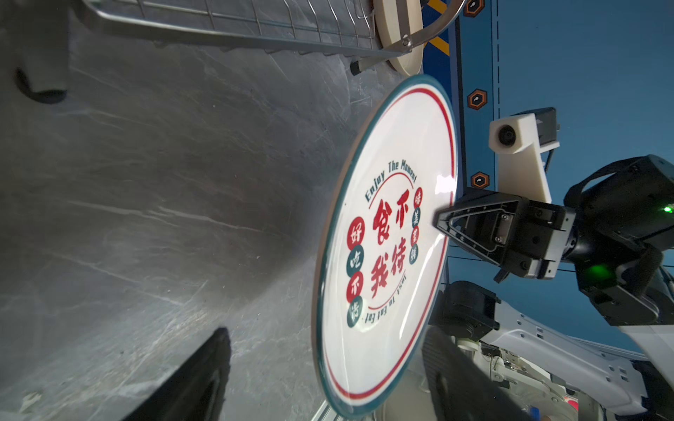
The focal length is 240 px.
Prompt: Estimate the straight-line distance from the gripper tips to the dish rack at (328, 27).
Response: 32.7 cm

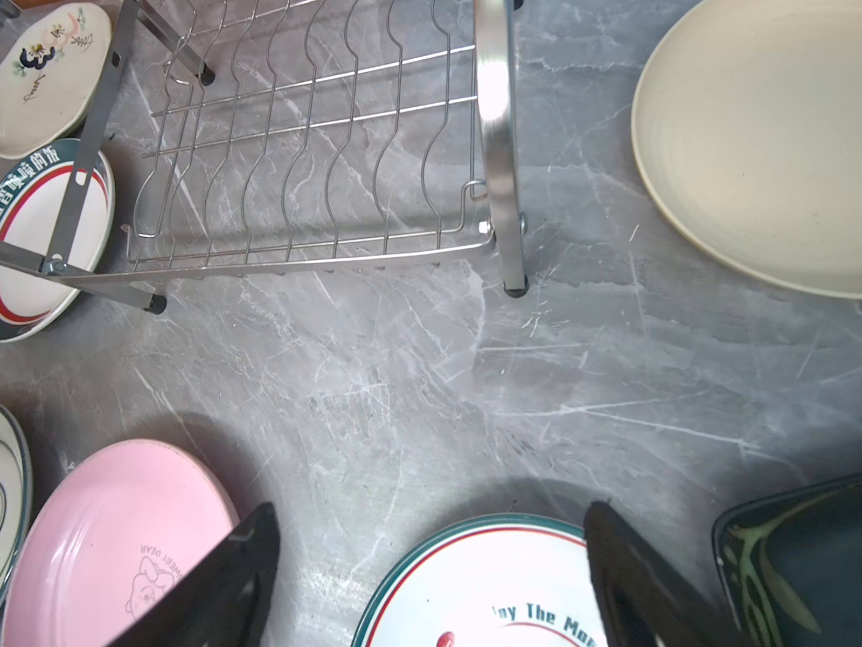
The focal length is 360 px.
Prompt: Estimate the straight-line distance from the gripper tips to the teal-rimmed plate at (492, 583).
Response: 14.4 cm

